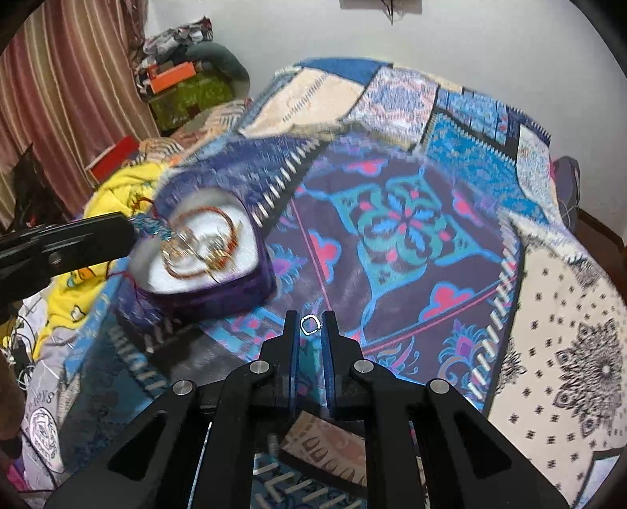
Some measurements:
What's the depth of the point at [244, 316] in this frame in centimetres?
15.2 cm
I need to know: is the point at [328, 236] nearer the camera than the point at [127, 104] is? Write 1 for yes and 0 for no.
1
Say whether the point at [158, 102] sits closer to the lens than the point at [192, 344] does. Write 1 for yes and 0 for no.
0
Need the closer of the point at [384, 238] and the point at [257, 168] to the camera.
The point at [384, 238]
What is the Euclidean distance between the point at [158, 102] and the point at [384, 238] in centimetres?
175.7 cm
